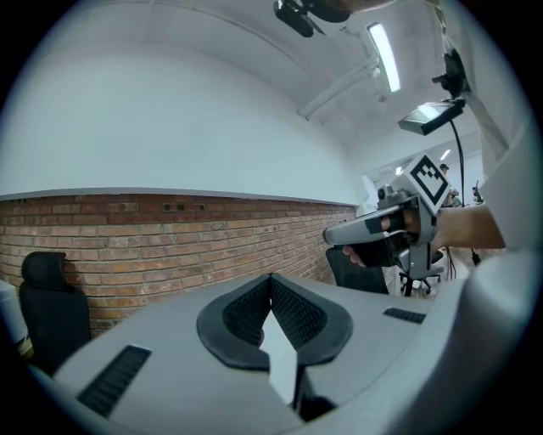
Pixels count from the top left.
farther from lens, point (299, 184) or point (186, 300) - point (299, 184)
real distance point (275, 137) to point (344, 210) - 1.74 metres
viewer distance to point (347, 131) - 2.35 metres
d(point (299, 184), point (347, 131)) - 2.55 metres
distance from camera to point (275, 137) - 1.05 metres
point (309, 176) vs point (297, 99) closest - point (309, 176)
point (344, 210) z distance from camera - 2.08 metres
